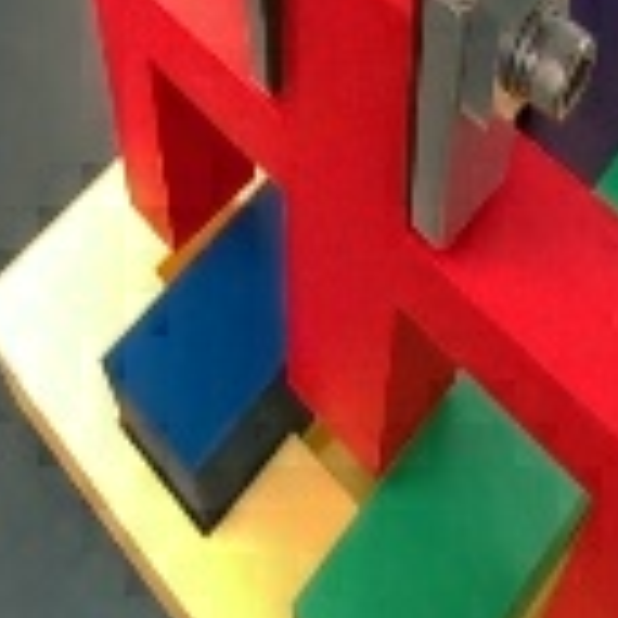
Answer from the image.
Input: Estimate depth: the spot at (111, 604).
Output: 28cm
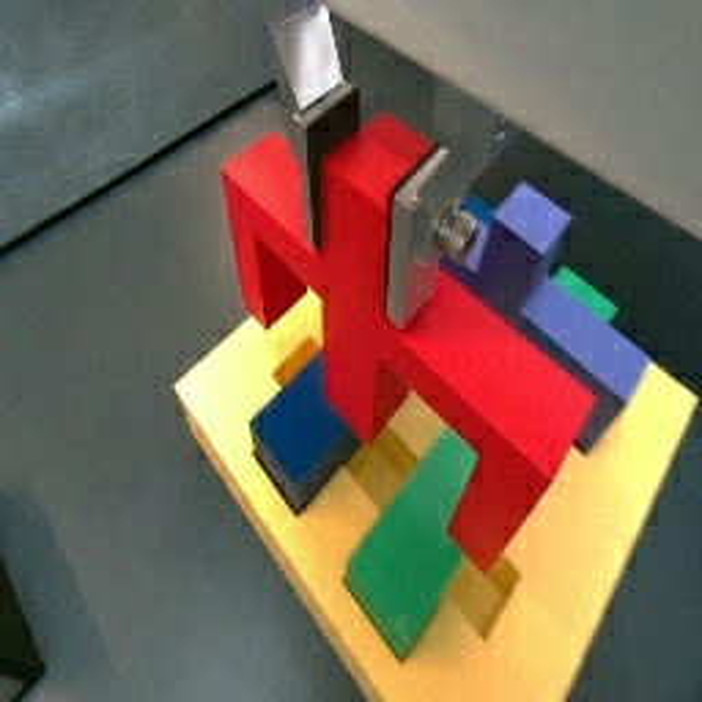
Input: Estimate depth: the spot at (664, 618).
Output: 26cm
